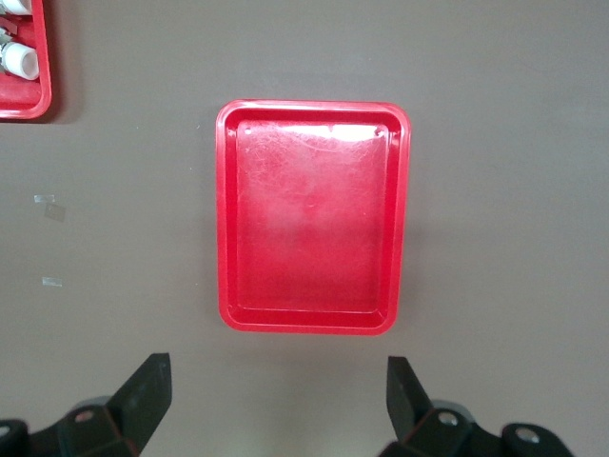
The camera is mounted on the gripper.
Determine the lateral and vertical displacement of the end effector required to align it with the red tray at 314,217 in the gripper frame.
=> right 2.6 cm / up 3.3 cm
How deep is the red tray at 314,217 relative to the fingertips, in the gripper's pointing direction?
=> 39.1 cm
